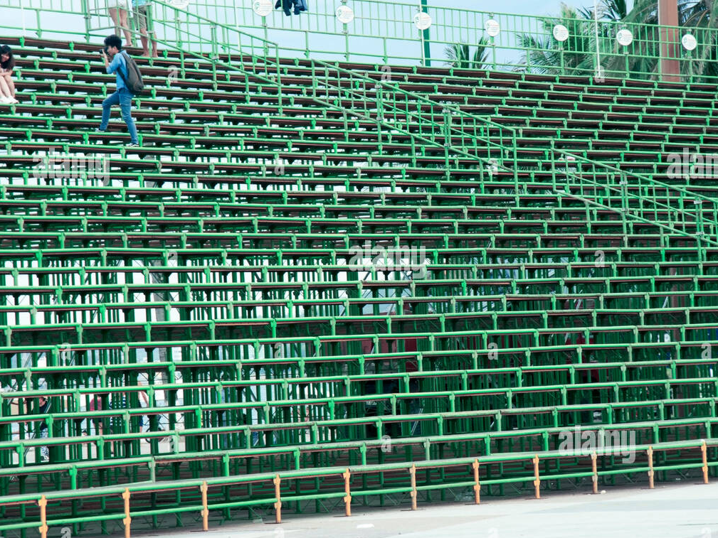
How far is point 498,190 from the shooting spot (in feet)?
60.4

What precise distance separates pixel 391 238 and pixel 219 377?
3.89 meters

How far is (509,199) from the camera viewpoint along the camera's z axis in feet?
59.4

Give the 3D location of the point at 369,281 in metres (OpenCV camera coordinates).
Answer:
(0.15, 0.18, 14.67)

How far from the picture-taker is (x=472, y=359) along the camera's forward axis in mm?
14033

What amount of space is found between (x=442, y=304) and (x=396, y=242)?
4.13 feet

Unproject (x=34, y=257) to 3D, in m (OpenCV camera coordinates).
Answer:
(-4.23, -0.15, 13.77)

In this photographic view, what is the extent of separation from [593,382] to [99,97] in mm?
9358

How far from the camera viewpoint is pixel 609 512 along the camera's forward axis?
10838mm

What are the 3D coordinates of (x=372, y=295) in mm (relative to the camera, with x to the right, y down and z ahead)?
(194, 378, 14988)

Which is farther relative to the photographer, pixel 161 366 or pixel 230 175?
pixel 230 175

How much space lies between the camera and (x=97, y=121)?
16.9m

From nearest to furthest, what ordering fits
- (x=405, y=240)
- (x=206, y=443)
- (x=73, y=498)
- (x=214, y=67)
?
(x=73, y=498) → (x=206, y=443) → (x=405, y=240) → (x=214, y=67)

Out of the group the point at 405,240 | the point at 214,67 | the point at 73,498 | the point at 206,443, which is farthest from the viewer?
the point at 214,67

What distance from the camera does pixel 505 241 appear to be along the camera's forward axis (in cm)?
1697

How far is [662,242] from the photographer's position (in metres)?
17.4

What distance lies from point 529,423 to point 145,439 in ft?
16.9

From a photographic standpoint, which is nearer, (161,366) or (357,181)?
(161,366)

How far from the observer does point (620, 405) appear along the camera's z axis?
13.1 m

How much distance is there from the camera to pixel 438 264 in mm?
15722

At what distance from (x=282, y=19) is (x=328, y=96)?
2.72 m

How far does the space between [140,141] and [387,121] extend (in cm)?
509

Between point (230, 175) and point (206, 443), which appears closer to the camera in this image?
point (206, 443)
